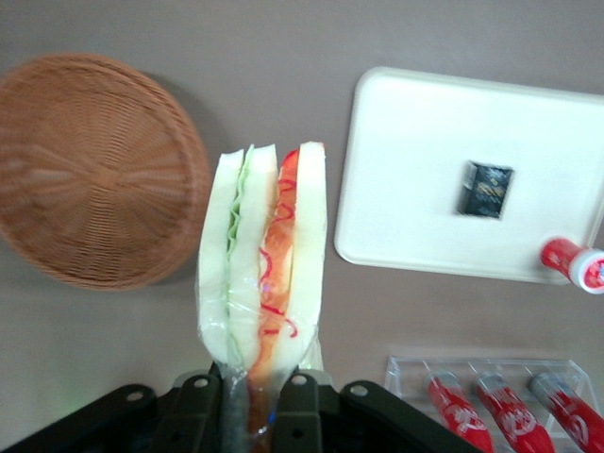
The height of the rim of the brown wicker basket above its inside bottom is 4 centimeters.
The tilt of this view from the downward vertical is 16 deg.
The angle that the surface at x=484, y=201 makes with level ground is 5 deg.
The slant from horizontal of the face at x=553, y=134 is 0 deg.
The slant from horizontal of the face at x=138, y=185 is 3 deg.
